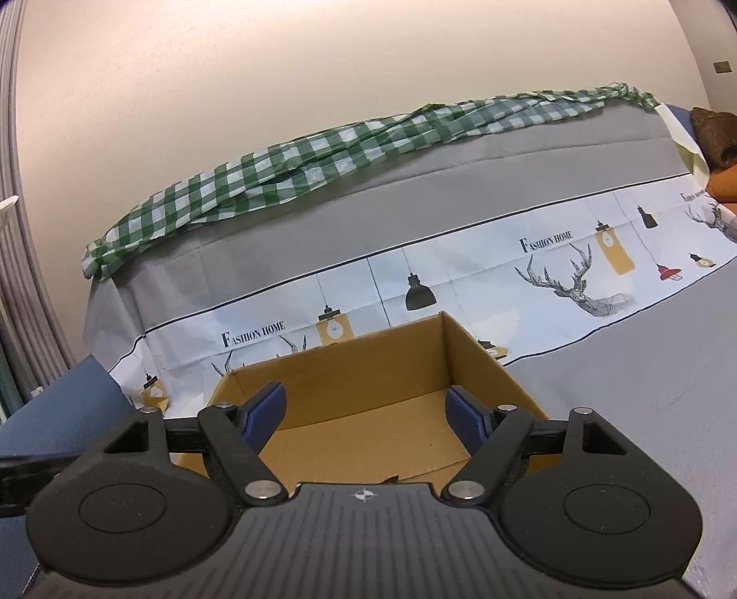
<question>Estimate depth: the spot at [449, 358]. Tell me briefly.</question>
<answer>Close to 41.0 centimeters.</answer>
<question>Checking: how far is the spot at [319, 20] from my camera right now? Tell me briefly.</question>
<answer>Roughly 67.0 centimeters.</answer>
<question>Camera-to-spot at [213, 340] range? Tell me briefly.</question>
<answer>62.6 centimeters from the camera.</answer>
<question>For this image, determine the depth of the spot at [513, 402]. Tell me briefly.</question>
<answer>Around 23.1 centimeters.</answer>
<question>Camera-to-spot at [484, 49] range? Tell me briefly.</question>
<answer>71.1 centimeters or so.</answer>
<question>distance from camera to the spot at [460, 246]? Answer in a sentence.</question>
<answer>It's roughly 63.8 centimeters from the lens.</answer>
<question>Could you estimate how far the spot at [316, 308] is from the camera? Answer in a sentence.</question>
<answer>That's 63.6 centimeters.</answer>
